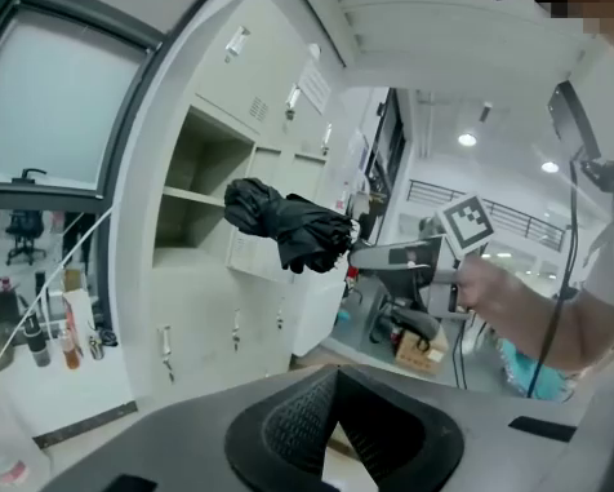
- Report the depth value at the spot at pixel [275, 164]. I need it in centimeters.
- 61.7 cm.
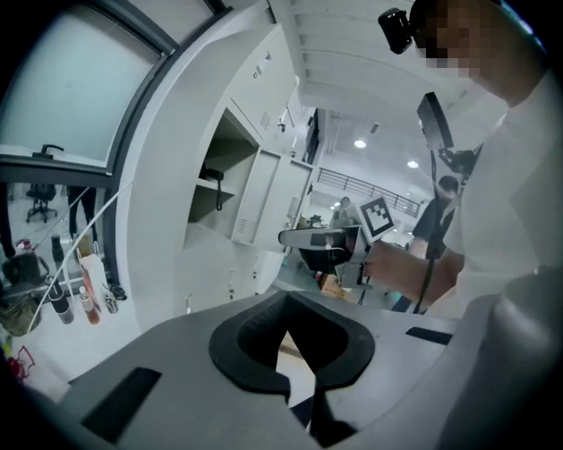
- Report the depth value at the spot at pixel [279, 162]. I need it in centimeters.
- 54.1 cm.
